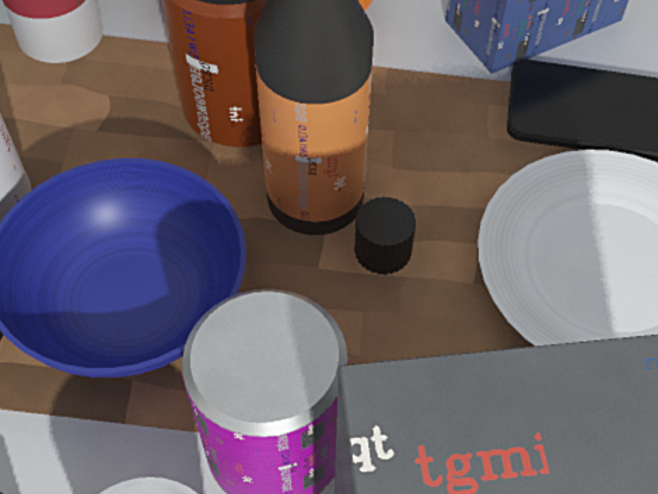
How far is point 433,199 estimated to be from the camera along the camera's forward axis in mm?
597

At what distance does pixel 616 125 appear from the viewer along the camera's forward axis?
0.624 m

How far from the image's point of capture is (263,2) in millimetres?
524

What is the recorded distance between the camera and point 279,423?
392 mm

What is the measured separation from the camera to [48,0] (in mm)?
617

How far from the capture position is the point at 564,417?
11.96 inches

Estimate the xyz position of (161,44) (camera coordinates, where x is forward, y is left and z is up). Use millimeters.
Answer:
(673, 120, 146)

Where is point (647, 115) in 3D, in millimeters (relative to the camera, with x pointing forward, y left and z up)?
(629, -222, 92)

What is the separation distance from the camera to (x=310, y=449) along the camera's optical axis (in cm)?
42.1

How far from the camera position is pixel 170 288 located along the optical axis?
55.2 cm

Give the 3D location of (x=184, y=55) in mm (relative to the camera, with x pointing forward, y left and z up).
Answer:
(560, 87, 115)

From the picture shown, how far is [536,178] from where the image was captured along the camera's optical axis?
591 mm
